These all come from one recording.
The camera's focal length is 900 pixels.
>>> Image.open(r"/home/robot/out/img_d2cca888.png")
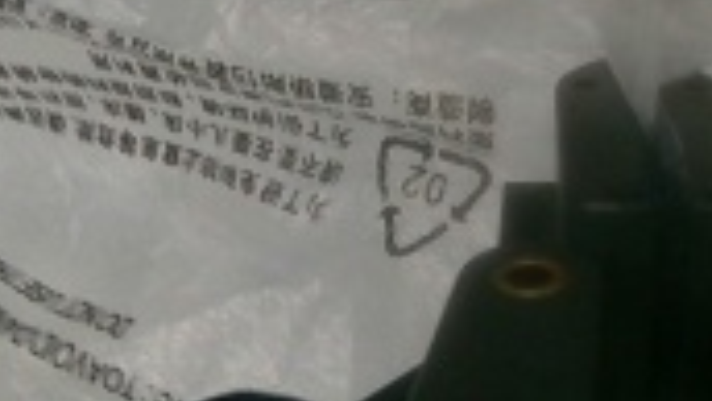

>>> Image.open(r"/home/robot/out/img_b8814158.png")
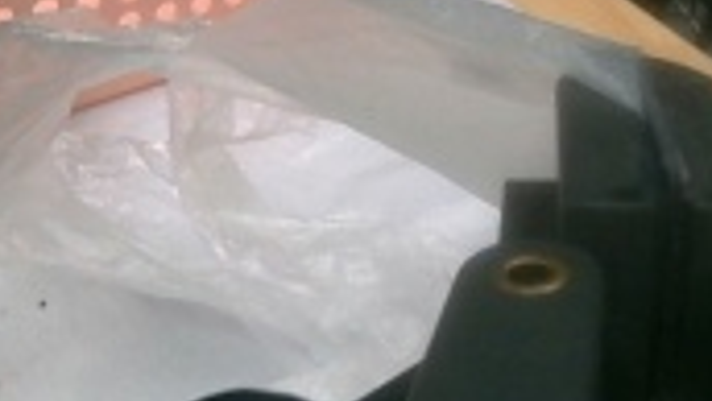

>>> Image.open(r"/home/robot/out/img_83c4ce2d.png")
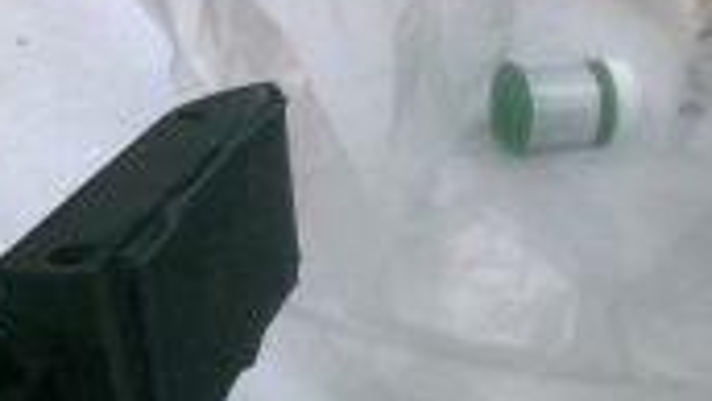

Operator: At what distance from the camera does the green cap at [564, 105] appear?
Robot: 36.0 cm.
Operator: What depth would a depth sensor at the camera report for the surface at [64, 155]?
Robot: 35.5 cm.
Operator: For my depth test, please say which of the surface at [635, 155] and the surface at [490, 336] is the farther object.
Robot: The surface at [635, 155].
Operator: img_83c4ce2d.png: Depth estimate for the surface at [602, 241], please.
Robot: 33.9 cm.
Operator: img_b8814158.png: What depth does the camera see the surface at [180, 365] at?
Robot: 31.0 cm.
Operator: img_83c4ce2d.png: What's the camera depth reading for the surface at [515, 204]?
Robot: 34.9 cm.
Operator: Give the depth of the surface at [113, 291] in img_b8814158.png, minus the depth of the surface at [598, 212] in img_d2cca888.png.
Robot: 24.6 cm.
